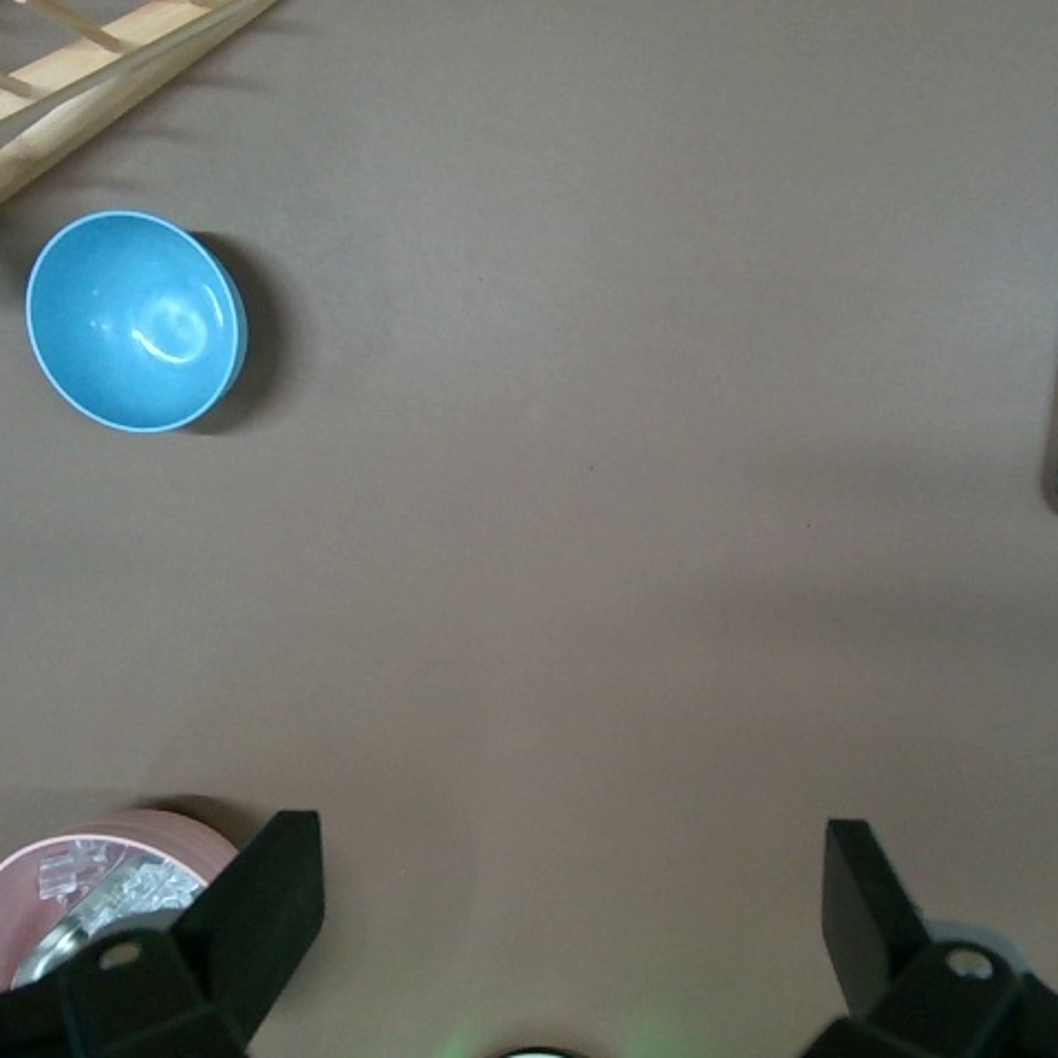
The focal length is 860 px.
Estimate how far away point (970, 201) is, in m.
0.557
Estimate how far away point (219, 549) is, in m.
0.611
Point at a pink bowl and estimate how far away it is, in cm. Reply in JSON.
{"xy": [7, 920], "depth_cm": 61.6}
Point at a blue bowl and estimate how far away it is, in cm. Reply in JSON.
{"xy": [133, 314], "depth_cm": 56.7}
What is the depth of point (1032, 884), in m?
0.656
